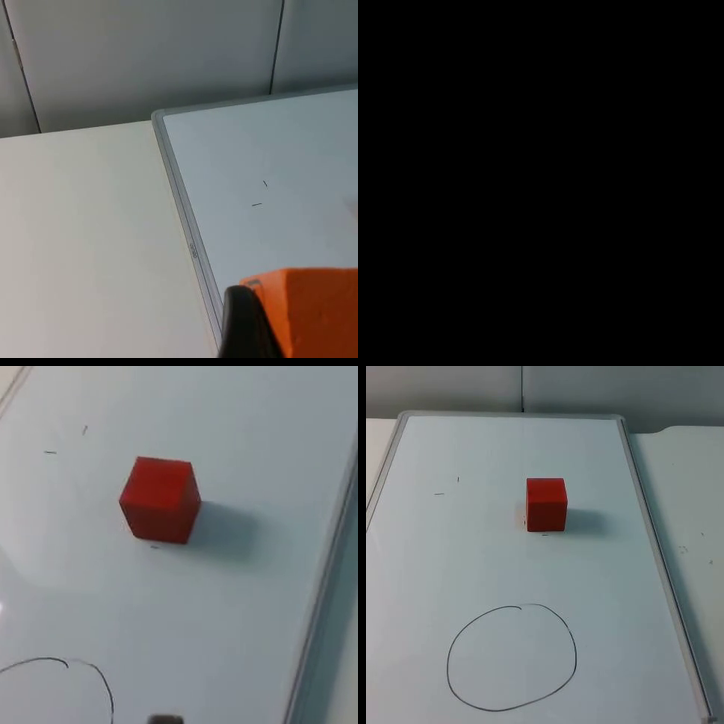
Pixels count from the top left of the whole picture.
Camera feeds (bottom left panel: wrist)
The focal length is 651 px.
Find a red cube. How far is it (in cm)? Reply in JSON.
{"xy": [160, 500], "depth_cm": 50.9}
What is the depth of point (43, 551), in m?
0.576
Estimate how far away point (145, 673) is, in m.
0.495
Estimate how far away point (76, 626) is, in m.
0.529
